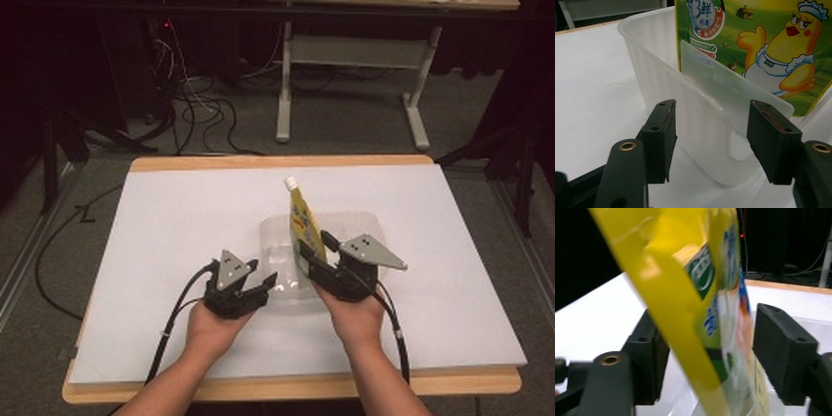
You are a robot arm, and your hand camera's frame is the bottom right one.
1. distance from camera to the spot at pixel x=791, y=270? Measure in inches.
Its depth is about 75.3 in.
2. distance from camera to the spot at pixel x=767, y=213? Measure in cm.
The depth is 157.8 cm.
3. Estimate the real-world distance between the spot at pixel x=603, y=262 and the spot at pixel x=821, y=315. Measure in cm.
Close to 122.4 cm.
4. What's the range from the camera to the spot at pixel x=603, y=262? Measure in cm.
129.8 cm, roughly.
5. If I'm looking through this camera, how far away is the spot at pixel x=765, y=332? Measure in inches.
3.7 in or so.
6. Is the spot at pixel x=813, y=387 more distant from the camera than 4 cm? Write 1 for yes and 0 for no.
1
